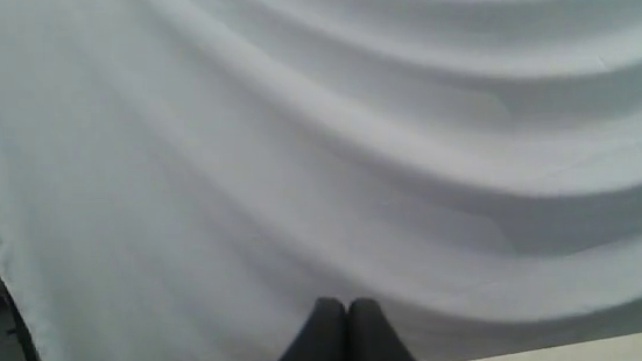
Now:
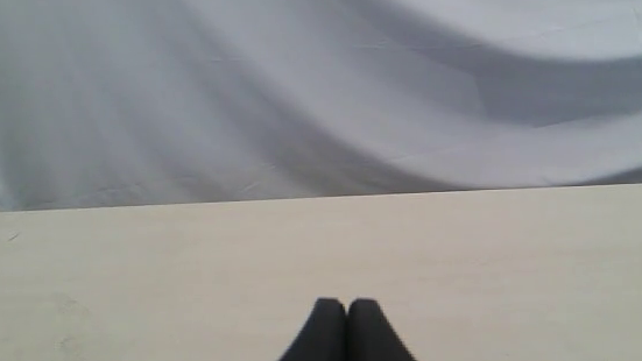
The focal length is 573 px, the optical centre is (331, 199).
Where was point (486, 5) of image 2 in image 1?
[492, 156]
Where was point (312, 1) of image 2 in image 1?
[335, 175]
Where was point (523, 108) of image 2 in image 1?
[547, 242]
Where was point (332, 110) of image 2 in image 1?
[366, 266]
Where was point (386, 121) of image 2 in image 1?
[418, 270]
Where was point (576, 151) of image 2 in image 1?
[608, 275]
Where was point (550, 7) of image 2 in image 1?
[552, 150]
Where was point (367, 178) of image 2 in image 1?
[409, 326]
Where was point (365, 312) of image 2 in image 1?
on the gripper
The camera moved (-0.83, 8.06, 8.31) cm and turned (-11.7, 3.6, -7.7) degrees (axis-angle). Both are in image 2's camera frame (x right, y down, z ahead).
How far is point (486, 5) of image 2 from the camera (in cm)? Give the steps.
Match in image 1: (492, 156)
Lens distortion: small
With the camera's turn undone = (492, 156) rotated by (11.7, -3.6, 7.7) degrees = (471, 57)
Shift in y = 57 − 5 = 52 px
Pixels from centre = 57 − 199 = -142 px
Depth = (focal length × move down − pixels from centre × move ahead) / shift = (573 × 8.06 − (-142) × 8.31) / 52 = (4618.38 − (-1180.02)) / 52 = 5798.4 / 52 = 111.5 cm
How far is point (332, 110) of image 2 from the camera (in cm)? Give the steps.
Match in image 1: (366, 266)
Lens distortion: small
With the camera's turn undone = (366, 266) rotated by (11.7, -3.6, 7.7) degrees = (328, 151)
Shift in y = 151 − 110 = 41 px
Pixels from centre = 151 − 199 = -48 px
Depth = (focal length × move down − pixels from centre × move ahead) / shift = (573 × 8.06 − (-48) × 8.31) / 41 = (4618.38 − (-398.88)) / 41 = 5017.26 / 41 = 122.4 cm
